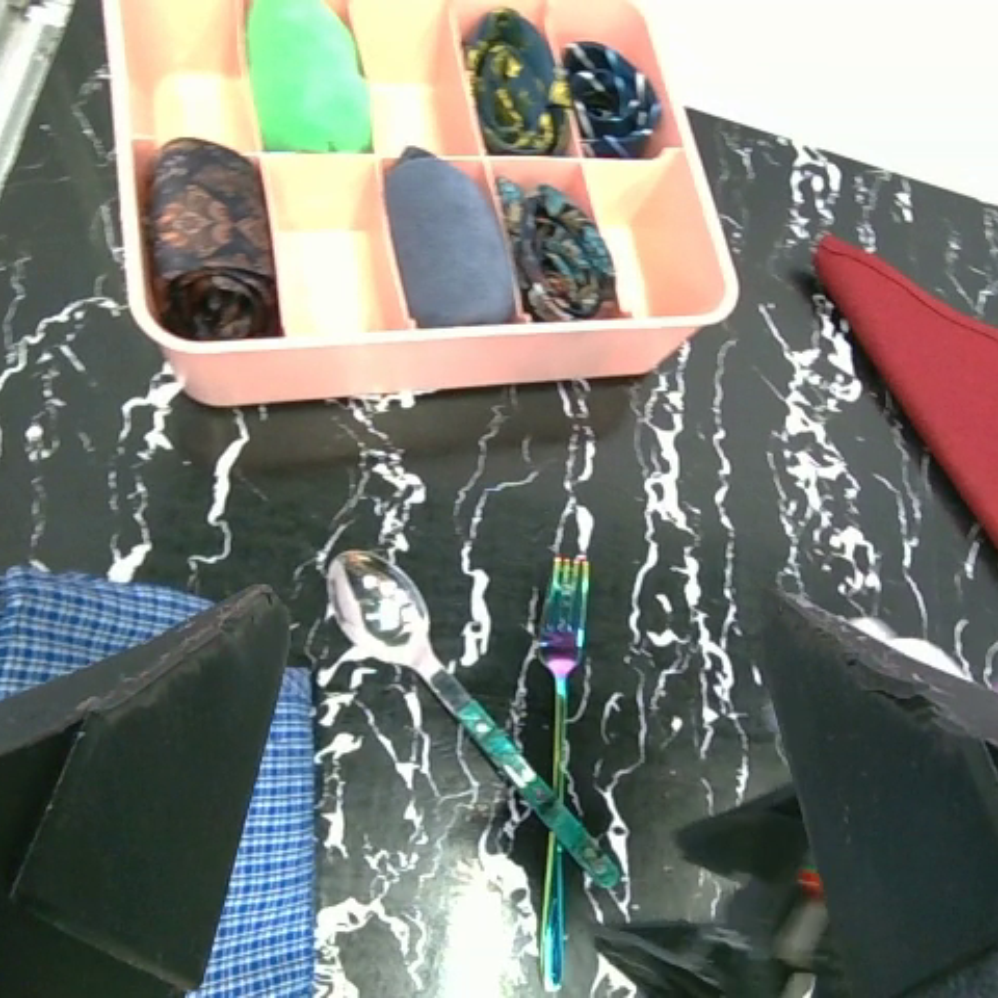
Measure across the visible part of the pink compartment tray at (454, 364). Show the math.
Physical span ≈ 30.6 cm
Edges: (121, 206), (702, 168)
Span in pixels = √((702 − 121)² + (206 − 168)²) = 582 px
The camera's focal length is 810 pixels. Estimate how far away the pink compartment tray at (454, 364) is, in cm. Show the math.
Distance = focal length × physical span / span in pixels = 810 × 30.6 / 582 = 42.6 cm
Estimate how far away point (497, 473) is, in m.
0.466
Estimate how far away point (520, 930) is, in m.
0.396
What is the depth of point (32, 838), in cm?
7.2
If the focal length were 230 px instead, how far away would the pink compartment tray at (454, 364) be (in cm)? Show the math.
Distance = focal length × physical span / span in pixels = 230 × 30.6 / 582 = 12.1 cm
